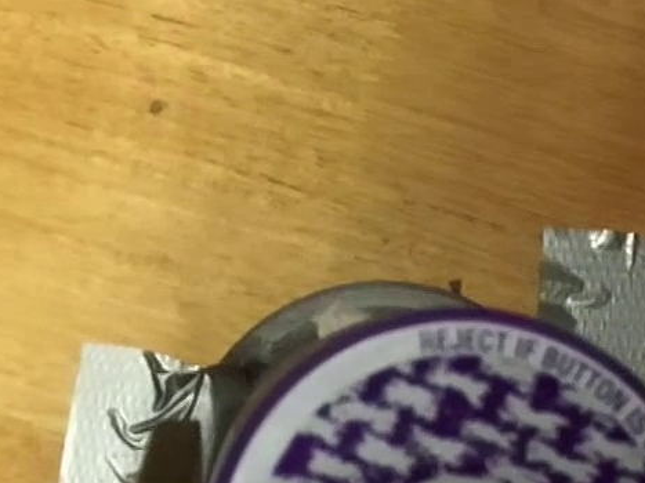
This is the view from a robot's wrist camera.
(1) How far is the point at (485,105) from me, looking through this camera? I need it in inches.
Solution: About 10.8 inches
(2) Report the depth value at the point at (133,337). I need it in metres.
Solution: About 0.261 metres
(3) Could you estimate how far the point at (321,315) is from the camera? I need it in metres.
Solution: About 0.259 metres
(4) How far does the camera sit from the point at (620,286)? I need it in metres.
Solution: About 0.267 metres
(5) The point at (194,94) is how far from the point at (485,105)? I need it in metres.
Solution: About 0.078 metres
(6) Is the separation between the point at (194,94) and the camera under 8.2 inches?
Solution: No
